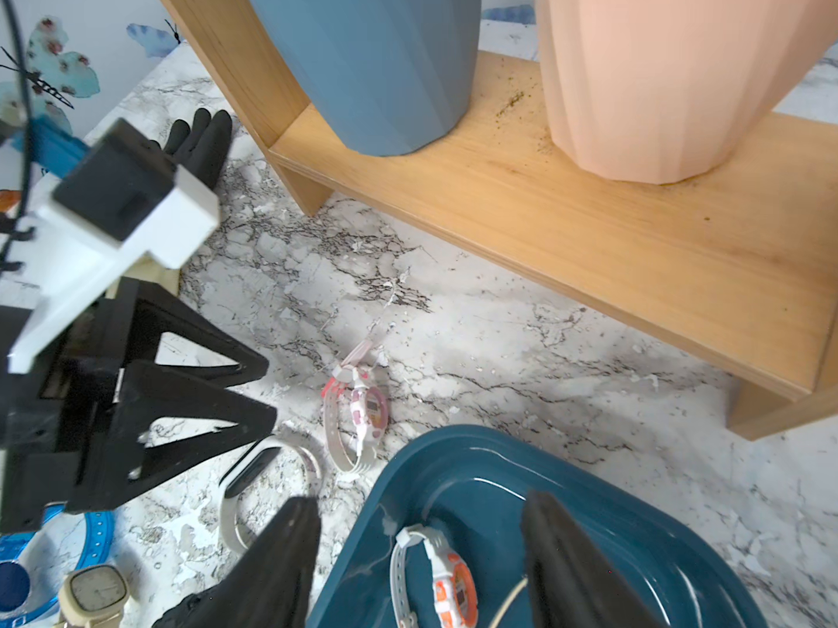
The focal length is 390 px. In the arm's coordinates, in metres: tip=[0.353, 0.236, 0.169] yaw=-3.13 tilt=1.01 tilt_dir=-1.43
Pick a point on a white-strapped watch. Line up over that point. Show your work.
White-strapped watch: pixel (453, 584)
Where the gripper would land: (460, 536)
Error right in the picture ~ -0.003 m
Error up in the picture ~ -0.020 m
Picture right, in the arm's axes = (cos(yaw), sin(yaw)) = (cos(-3.13), sin(-3.13)) = (-1.000, -0.012)
Picture up, in the arm's axes = (-sin(yaw), cos(yaw)) = (0.012, -1.000)
Move = error right * picture right + error up * picture up = -0.003 * (-1.000, -0.012) + (-0.020) * (0.012, -1.000) = (0.003, 0.020) m
New position = tip + move = (0.353, 0.236) + (0.003, 0.020) = (0.356, 0.256) m
Distance to move = sqrt(0.003**2 + 0.020**2) = 0.02022 m
Already lined up (within 0.02 m)? 0.02022 >= 0.02, so no
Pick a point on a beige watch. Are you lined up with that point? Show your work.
Beige watch: pixel (95, 589)
Where the gripper would land: (460, 536)
Error right in the picture ~ -0.225 m
Error up in the picture ~ -0.028 m
Picture right, in the arm's axes = (cos(yaw), sin(yaw)) = (cos(-3.13), sin(-3.13)) = (-1.000, -0.012)
Picture up, in the arm's axes = (-sin(yaw), cos(yaw)) = (0.012, -1.000)
Move = error right * picture right + error up * picture up = -0.225 * (-1.000, -0.012) + (-0.028) * (0.012, -1.000) = (0.225, 0.031) m
New position = tip + move = (0.353, 0.236) + (0.225, 0.031) = (0.578, 0.267) m
Distance to move = sqrt(0.225**2 + 0.031**2) = 0.227 m
Lined up (within 0.02 m)? 0.227 >= 0.02, so no
